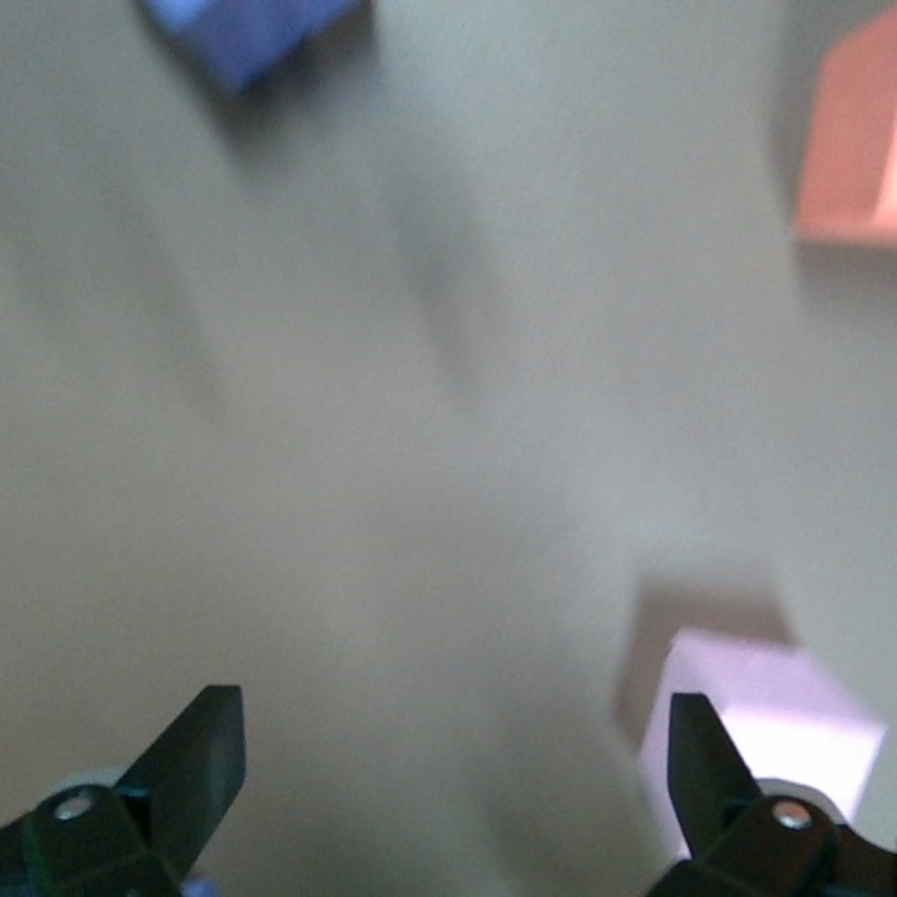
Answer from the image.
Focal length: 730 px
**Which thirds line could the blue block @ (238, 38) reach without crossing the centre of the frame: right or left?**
Left.

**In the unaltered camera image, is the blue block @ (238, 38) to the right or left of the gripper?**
Left.

